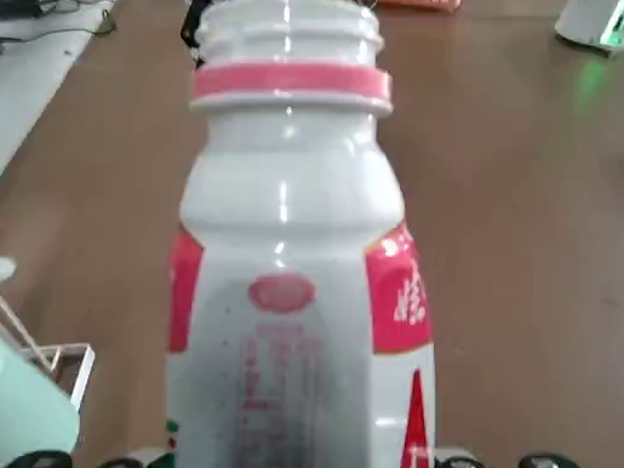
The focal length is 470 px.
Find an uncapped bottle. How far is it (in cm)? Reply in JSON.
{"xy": [282, 366], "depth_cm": 8.5}
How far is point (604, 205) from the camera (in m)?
0.573
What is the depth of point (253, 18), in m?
0.088
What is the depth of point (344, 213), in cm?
8.6
